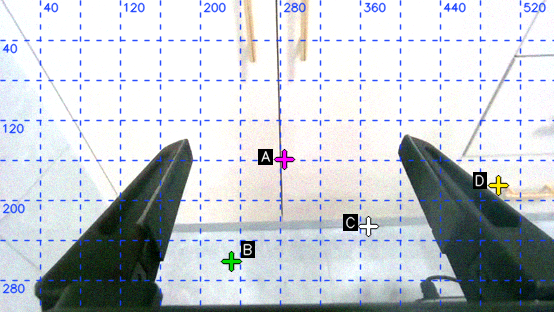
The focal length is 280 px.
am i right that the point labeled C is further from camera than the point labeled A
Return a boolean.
true
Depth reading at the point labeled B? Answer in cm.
75.7 cm
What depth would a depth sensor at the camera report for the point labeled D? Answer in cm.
65.4 cm
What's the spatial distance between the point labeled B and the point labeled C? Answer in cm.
41.1 cm
